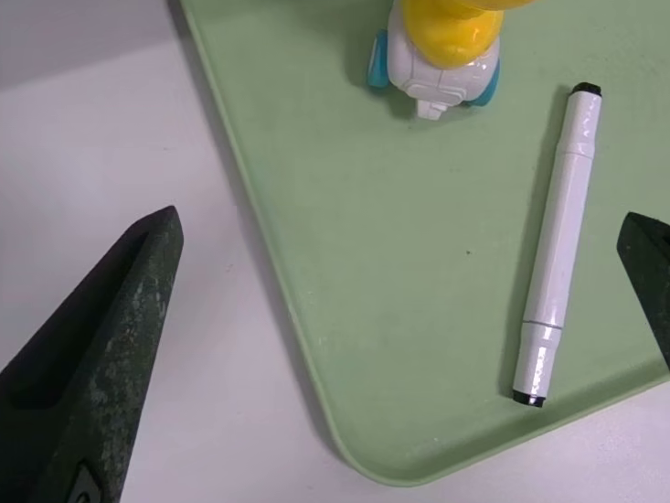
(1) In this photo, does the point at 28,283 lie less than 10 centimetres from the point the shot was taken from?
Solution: no
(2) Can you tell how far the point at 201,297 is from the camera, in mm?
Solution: 267 millimetres from the camera.
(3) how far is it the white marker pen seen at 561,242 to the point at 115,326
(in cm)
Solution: Around 22.4 centimetres.
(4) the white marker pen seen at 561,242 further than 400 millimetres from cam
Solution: no
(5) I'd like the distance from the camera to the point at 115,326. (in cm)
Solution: About 8.9 centimetres from the camera.
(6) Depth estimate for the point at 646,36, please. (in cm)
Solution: Roughly 29.5 centimetres.
